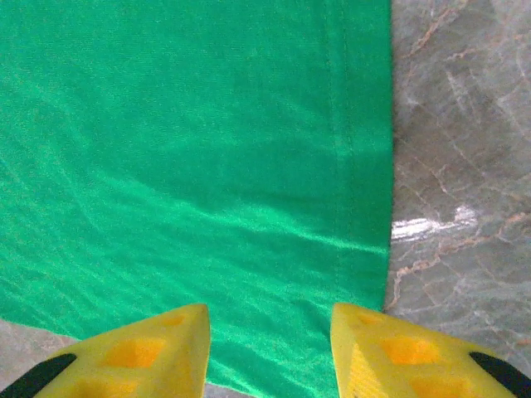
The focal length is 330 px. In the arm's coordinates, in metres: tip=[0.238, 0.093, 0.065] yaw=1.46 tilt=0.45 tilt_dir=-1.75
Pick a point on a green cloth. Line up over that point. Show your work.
Green cloth: pixel (196, 147)
Going straight down, the gripper lands at: (322, 237)
Offset right in the picture: about -0.058 m
Offset up in the picture: about 0.032 m
Picture right, in the arm's axes = (cos(yaw), sin(yaw)) = (cos(1.46), sin(1.46)) = (0.111, 0.994)
Picture up, in the arm's axes = (-sin(yaw), cos(yaw)) = (-0.994, 0.111)
Move = offset right * picture right + offset up * picture up = -0.058 * (0.111, 0.994) + 0.032 * (-0.994, 0.111) = (-0.038, -0.054) m
Target = tip + move = (0.238, 0.093) + (-0.038, -0.054) = (0.200, 0.039) m
Distance to move = sqrt((-0.038)^2 + (-0.054)^2) = 0.066 m
Lined up before moving (within 0.02 m)? 0.066 >= 0.02, so no
